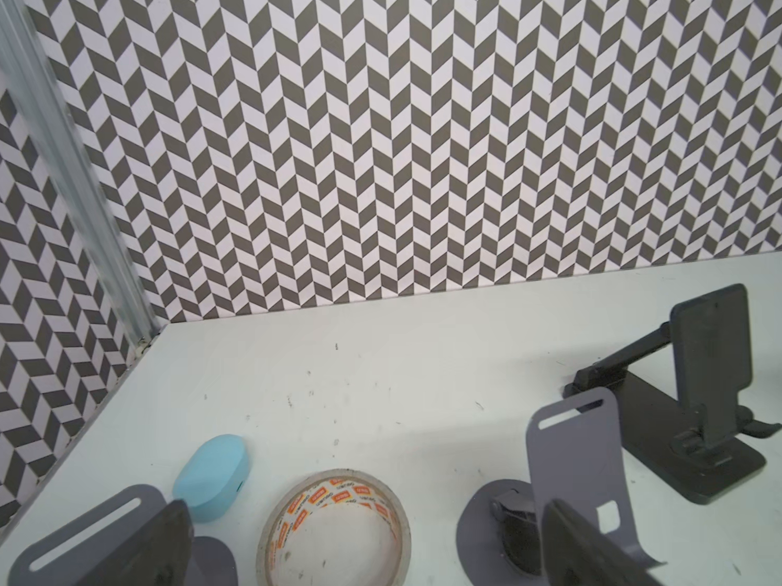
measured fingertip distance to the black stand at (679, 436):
0.294 metres
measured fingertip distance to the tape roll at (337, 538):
0.167 metres
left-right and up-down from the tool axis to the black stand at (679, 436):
right 0.240 metres and down 0.105 metres
